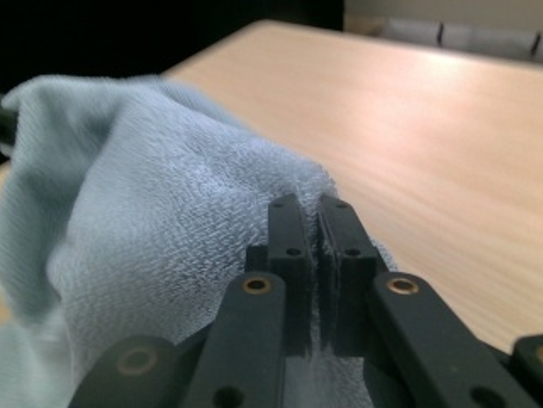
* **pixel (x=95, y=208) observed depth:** 16.2 cm
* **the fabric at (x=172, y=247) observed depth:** 12.5 cm
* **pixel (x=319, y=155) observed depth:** 35.6 cm
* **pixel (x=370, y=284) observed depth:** 7.7 cm
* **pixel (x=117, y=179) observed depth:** 16.9 cm
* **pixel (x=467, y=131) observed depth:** 33.4 cm
